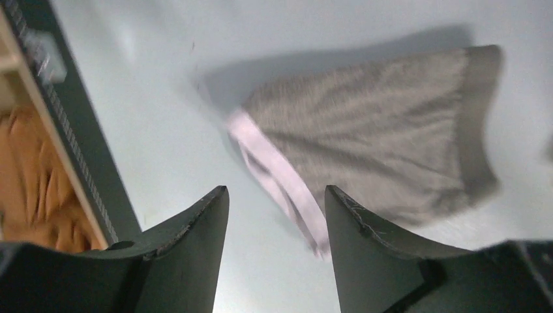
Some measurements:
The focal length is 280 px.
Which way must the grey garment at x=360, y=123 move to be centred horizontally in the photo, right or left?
left
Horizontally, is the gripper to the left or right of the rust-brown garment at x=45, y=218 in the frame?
right
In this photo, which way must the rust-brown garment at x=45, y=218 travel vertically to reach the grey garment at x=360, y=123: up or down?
up
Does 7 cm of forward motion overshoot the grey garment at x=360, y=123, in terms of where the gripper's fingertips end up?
no
